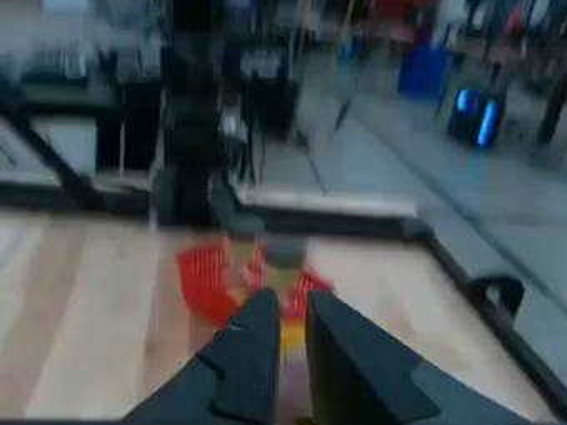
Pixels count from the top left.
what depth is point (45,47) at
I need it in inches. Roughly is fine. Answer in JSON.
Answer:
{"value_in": 51}
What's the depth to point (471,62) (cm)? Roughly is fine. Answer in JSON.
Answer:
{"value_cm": 480}
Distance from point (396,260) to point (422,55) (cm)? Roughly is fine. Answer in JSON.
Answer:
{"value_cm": 437}
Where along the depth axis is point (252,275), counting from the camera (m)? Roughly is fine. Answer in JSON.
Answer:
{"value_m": 0.58}
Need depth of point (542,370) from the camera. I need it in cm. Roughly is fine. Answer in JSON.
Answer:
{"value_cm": 58}
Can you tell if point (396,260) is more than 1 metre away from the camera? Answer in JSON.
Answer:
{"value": false}
